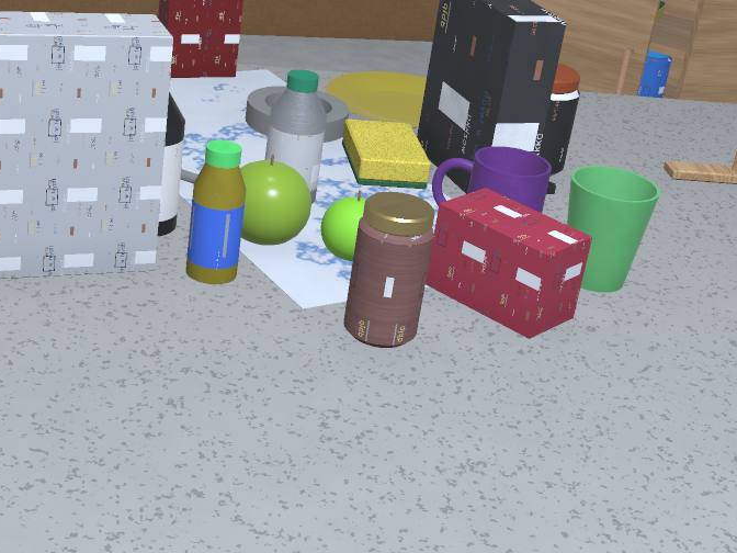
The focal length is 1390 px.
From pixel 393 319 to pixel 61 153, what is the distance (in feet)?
0.982

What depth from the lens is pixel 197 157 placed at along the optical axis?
4.720 feet

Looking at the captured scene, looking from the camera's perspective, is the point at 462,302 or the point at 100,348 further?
the point at 462,302

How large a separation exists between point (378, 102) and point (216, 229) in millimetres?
538

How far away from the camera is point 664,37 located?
2761mm

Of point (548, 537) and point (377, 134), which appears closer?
point (548, 537)

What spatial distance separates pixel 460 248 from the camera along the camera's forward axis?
121.0cm

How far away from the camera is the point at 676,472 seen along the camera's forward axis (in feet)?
3.383

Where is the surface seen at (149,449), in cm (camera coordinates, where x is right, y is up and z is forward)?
(-15.2, -12.0, 96.1)

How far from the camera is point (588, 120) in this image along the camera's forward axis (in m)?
1.723

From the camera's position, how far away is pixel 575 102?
1.498 metres

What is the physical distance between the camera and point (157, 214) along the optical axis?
3.853 ft

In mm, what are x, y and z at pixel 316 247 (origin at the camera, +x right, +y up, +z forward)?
(-48, 27, 1286)

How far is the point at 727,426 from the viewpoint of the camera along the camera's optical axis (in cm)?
110.2

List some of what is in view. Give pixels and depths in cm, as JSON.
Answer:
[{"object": "box", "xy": [54, 142], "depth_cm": 110.9}, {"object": "cup", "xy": [610, 221], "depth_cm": 124.5}, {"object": "jar", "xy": [389, 269], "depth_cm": 109.7}]

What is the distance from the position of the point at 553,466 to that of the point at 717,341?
290mm

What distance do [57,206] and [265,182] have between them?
19.2cm

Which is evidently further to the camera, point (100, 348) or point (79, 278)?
point (79, 278)
